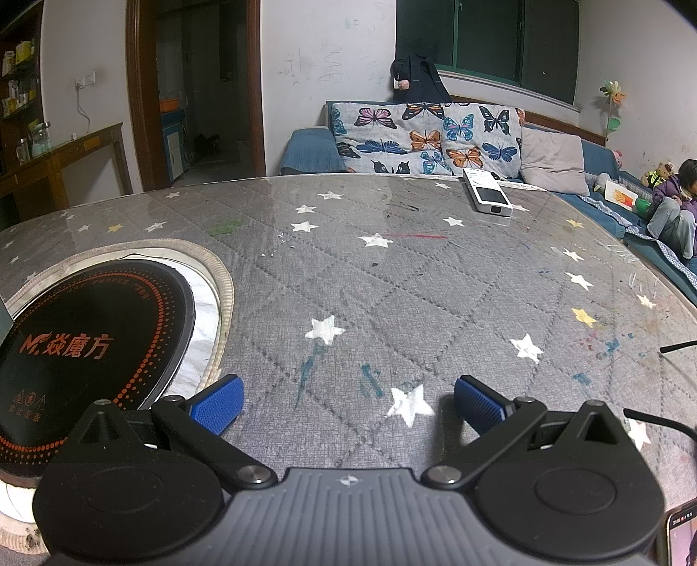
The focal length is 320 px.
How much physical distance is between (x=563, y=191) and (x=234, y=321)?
2190 millimetres

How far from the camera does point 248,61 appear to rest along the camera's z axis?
143.5cm

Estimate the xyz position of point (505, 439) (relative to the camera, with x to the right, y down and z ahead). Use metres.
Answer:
(0.037, 0.033, 0.065)

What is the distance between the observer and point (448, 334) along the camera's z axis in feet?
0.63

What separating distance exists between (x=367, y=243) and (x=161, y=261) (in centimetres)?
19.1

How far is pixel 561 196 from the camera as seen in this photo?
160.3 centimetres

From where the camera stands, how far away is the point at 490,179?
43.0cm

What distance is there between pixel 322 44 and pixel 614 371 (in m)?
2.01

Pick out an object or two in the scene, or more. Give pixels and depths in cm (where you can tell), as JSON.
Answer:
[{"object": "sofa", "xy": [436, 135], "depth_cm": 157.2}, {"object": "phone", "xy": [681, 540]}, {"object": "seated person", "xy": [675, 204]}, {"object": "round black induction cooktop", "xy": [87, 348], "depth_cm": 17.6}]

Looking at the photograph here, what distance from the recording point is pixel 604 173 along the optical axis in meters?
1.83

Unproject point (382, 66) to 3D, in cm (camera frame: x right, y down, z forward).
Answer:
(20.5, -138.4, 156.0)

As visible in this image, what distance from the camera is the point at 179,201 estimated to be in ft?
1.25

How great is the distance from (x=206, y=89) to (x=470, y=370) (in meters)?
4.37

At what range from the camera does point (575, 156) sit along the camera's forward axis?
1.67 meters

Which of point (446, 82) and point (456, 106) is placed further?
point (446, 82)

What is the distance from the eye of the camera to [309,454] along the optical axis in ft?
0.42

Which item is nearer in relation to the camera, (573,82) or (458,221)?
(458,221)

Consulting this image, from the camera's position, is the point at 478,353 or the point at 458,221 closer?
the point at 478,353
